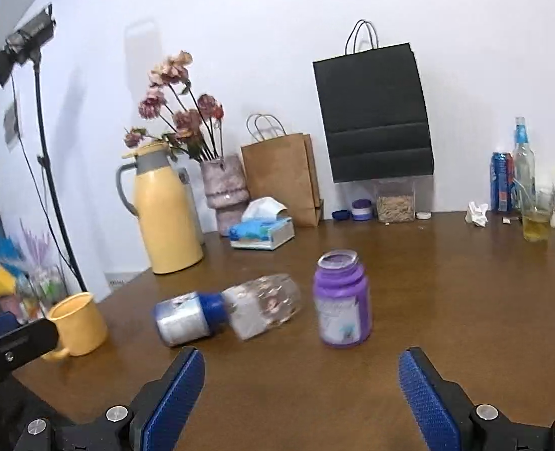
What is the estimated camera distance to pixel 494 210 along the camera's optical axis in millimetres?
706

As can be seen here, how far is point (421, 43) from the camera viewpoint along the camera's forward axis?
67.6 cm

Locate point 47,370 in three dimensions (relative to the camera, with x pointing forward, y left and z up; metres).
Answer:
(0.373, 0.402, -0.224)

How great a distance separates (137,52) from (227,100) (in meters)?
0.50

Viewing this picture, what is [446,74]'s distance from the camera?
0.68 m

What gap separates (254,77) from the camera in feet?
2.89

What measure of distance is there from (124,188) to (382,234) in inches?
41.77

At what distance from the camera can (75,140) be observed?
1.26 metres

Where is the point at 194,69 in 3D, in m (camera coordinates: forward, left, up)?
(0.944, 0.291, 0.544)

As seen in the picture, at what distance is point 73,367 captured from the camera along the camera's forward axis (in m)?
0.38

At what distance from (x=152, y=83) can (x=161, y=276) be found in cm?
53.3

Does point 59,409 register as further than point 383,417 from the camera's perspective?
Yes

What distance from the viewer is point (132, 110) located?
1.09 metres

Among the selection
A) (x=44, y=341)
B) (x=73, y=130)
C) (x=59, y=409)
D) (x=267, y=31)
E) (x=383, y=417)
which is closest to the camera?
(x=44, y=341)

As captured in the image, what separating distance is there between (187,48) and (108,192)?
2.366ft

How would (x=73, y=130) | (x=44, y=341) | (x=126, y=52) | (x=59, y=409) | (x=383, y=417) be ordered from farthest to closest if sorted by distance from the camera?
(x=73, y=130) → (x=126, y=52) → (x=59, y=409) → (x=383, y=417) → (x=44, y=341)

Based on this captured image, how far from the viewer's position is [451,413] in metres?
0.06

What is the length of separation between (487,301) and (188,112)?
31.36 inches

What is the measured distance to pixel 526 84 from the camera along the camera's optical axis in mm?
583

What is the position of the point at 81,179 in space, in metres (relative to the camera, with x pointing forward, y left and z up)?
(1.313, 0.981, 0.261)

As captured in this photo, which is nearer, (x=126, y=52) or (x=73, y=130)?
(x=126, y=52)

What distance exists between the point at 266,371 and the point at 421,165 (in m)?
0.57

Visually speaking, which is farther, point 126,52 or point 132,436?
point 126,52
